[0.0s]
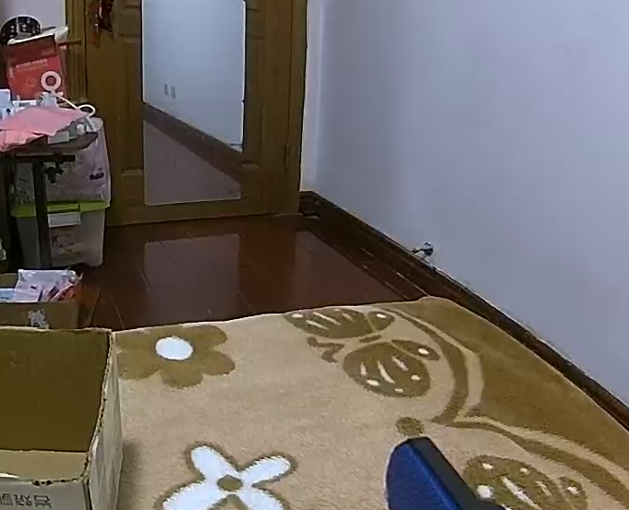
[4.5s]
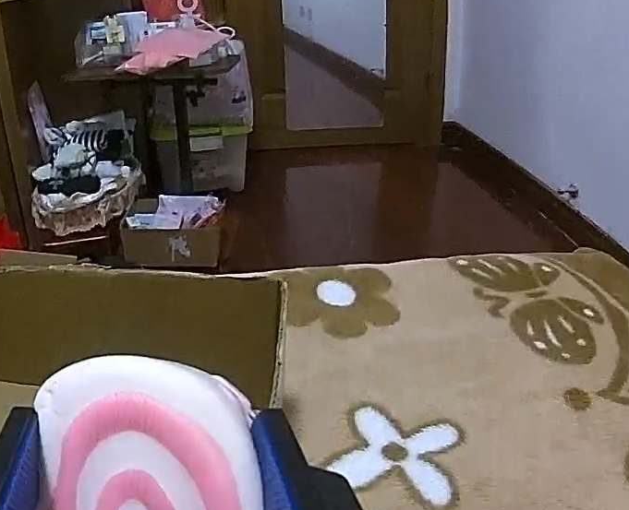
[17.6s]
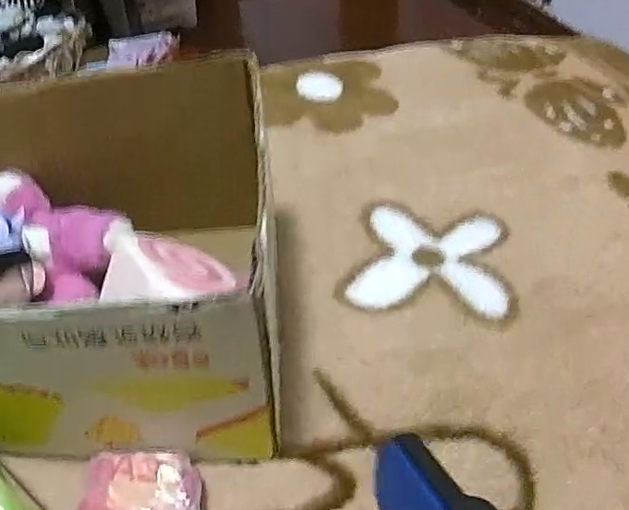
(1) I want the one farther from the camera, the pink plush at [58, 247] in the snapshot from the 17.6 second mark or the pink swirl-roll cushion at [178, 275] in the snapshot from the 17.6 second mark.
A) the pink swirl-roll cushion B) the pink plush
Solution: B
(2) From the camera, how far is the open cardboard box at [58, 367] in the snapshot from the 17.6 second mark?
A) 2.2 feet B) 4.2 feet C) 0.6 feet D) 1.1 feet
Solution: C
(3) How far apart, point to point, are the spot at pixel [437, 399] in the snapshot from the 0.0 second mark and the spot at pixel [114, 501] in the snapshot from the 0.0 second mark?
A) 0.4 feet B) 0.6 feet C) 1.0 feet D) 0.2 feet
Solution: C
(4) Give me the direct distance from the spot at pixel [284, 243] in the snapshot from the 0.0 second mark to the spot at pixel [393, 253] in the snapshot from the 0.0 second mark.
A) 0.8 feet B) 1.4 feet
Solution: B
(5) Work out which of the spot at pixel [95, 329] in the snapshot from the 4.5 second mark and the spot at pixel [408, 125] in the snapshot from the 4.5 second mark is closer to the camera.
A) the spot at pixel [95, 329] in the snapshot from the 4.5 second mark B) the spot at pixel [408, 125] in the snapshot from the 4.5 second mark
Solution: A
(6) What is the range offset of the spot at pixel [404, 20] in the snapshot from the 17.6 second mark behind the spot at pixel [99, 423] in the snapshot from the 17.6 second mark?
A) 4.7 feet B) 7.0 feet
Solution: A
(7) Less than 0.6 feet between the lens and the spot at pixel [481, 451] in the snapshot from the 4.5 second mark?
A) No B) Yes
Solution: A
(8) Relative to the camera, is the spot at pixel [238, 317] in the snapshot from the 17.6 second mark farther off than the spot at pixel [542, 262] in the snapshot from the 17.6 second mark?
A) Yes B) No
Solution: B
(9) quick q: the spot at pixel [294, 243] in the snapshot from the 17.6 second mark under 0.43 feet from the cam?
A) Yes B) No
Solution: B
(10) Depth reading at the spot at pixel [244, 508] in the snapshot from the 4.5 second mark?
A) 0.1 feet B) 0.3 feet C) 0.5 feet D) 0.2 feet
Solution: B
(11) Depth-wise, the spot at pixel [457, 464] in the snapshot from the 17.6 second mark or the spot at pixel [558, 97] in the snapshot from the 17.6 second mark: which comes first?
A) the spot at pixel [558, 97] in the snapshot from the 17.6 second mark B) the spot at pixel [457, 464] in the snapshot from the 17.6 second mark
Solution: B
